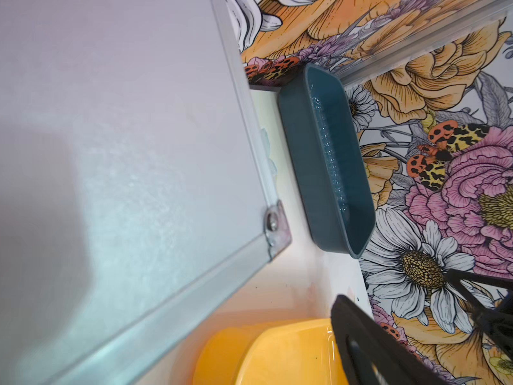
- Find: distance between gripper tips and the blue bin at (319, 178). (in centimeters)
- Around 33.8 centimeters, I'd say.
